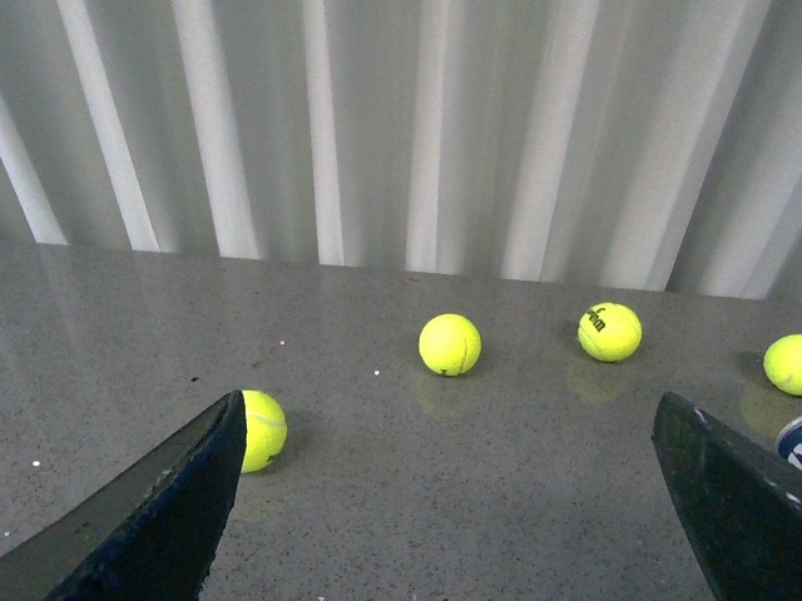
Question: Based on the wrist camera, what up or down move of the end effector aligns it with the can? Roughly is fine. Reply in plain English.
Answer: That's 8 inches down, gripper frame.

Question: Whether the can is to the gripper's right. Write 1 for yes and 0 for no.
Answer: 1

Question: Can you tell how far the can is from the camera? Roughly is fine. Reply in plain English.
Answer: Close to 14 inches.

